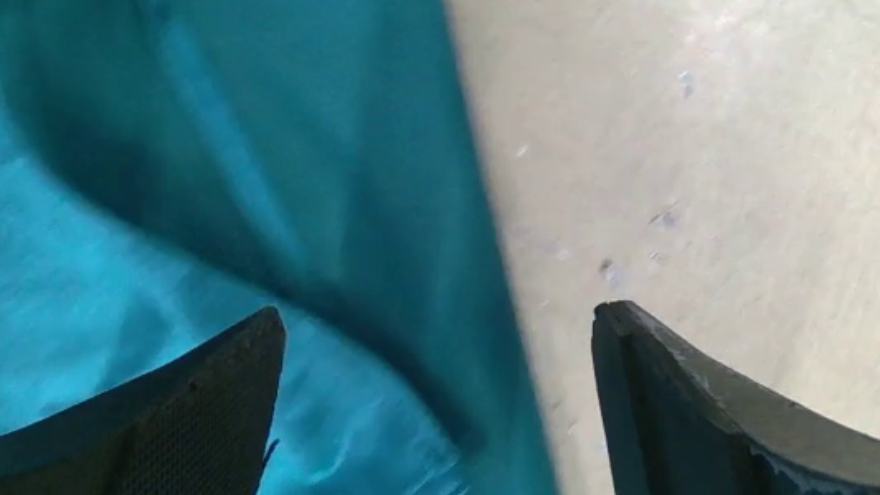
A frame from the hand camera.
**Question:** What's the remaining forward stroke to the cloth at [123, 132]? Report lengths in cm. No need to be exact. Number only.
**Answer:** 5

**Question:** How far is the cloth displaced sideways from the gripper fingers? Report lengths in cm. No need to be exact. Number only. Positive means right.
**Answer:** -8

